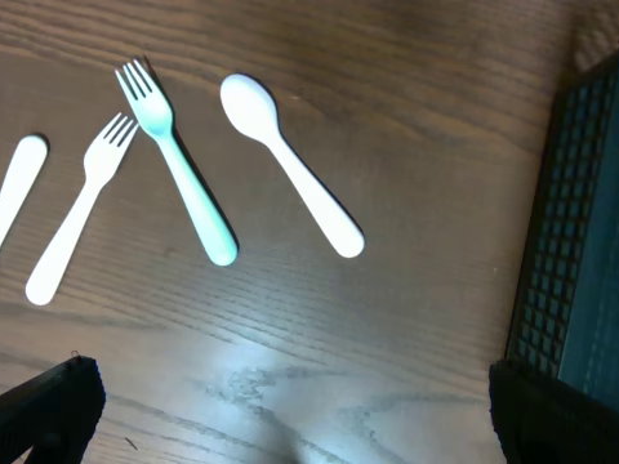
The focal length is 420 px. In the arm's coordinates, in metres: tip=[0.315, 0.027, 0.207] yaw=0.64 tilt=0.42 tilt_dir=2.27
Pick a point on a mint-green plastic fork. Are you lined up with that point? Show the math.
Mint-green plastic fork: at (178, 163)
Going straight down, the gripper lands at: (297, 266)
Error right in the image: about -0.088 m
Error up in the image: about 0.076 m
Image right, in the arm's axes = (cos(yaw), sin(yaw)) = (cos(0.64), sin(0.64)) = (0.802, 0.597)
Image up, in the arm's axes = (-sin(yaw), cos(yaw)) = (-0.597, 0.802)
Move = error right * image right + error up * image up = -0.088 * (0.802, 0.597) + 0.076 * (-0.597, 0.802) = (-0.116, 0.008) m
New position = tip + move = (0.315, 0.027) + (-0.116, 0.008) = (0.199, 0.035) m
Distance to move = sqrt((-0.116)^2 + 0.008^2) = 0.116 m
Lined up (within 0.02 m)? 0.116 >= 0.02, so no
